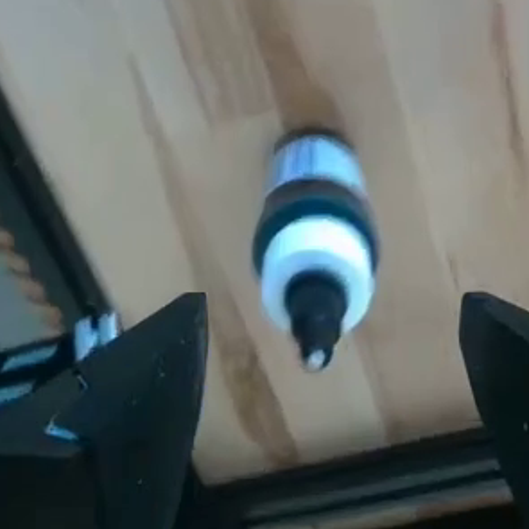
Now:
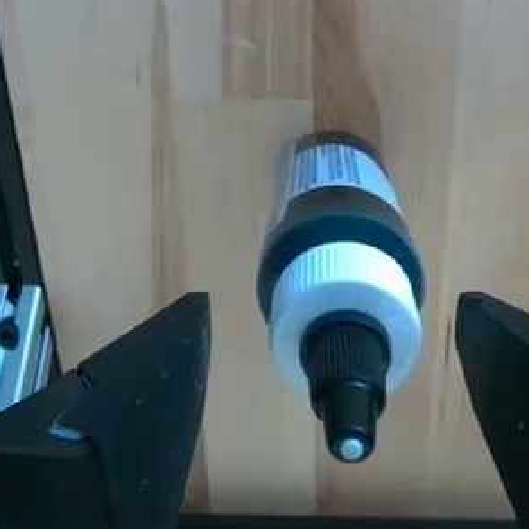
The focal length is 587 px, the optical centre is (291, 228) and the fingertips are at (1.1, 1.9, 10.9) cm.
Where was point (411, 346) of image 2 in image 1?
[366, 286]
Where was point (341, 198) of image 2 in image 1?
[300, 187]
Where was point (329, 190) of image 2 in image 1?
[290, 184]
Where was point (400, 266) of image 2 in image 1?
[353, 225]
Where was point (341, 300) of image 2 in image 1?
[305, 262]
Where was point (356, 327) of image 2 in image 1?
[318, 279]
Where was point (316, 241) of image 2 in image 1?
[284, 224]
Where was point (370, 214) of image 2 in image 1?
[323, 194]
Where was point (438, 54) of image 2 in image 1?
[366, 42]
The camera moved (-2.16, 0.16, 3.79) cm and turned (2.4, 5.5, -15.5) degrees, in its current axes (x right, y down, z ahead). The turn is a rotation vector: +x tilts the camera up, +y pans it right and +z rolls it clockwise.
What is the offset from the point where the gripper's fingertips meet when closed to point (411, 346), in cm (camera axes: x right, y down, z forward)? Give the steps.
In image 1: (366, 286)
Lens distortion: small
Corrected for the turn = (366, 286) rotated by (-2.4, -5.5, 15.5) degrees = (289, 321)
Disparity in x = 289 − 411 = -122 px
Pixels from centre = 289 − 291 = -2 px
Depth = (focal length × move right − pixels from centre × move ahead) / disparity = (587 × (-2.16) − (-2) × 3.79) / (-122) = (-1267.92 − (-7.58)) / (-122) = -1260.34 / (-122) = 10.3 cm
Right of the camera = (x − centre x) × depth / focal length = (411 − 291) × 10.3 / 587 = 2.1 cm
Down from the camera = (y − centre y) × depth / focal length = (346 − 228) × 10.3 / 587 = 2.1 cm
From the fingertips = (right, down, depth) − fingertips = (2.1, 2.1, 10.3) − (1.1, 1.9, 10.9) = (1.0, 0.2, -0.6) cm
Between the fingers? yes
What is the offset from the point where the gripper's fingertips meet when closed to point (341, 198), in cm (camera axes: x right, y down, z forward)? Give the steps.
In image 1: (300, 187)
Lens distortion: small
Corrected for the turn = (300, 187) rotated by (-2.4, -5.5, 15.5) degrees = (252, 208)
Disparity in x = 252 − 341 = -89 px
Pixels from centre = 252 − 291 = -39 px
Depth = (focal length × move right − pixels from centre × move ahead) / disparity = (587 × (-2.16) − (-39) × 3.79) / (-89) = (-1267.92 − (-147.81)) / (-89) = -1120.11 / (-89) = 12.6 cm
Right of the camera = (x − centre x) × depth / focal length = (341 − 291) × 12.6 / 587 = 1.1 cm
Down from the camera = (y − centre y) × depth / focal length = (198 − 228) × 12.6 / 587 = -0.6 cm
From the fingertips = (right, down, depth) − fingertips = (1.1, -0.6, 12.6) − (1.1, 1.9, 10.9) = (0.0, -2.5, 1.7) cm
Between the fingers? no
